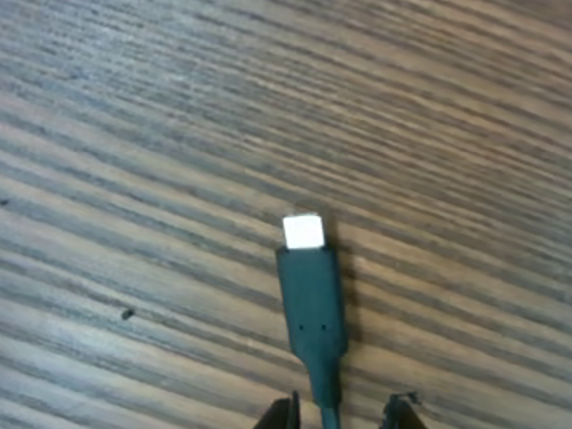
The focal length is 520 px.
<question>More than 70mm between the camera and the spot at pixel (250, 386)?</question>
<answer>Yes.</answer>
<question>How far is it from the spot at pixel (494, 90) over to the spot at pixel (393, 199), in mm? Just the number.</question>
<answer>28</answer>
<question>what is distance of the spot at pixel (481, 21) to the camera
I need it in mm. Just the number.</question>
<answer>92</answer>
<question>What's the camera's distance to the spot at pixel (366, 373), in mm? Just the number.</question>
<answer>110</answer>
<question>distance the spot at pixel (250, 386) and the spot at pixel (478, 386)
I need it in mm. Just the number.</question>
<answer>49</answer>
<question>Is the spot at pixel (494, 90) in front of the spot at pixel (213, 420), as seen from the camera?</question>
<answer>Yes.</answer>
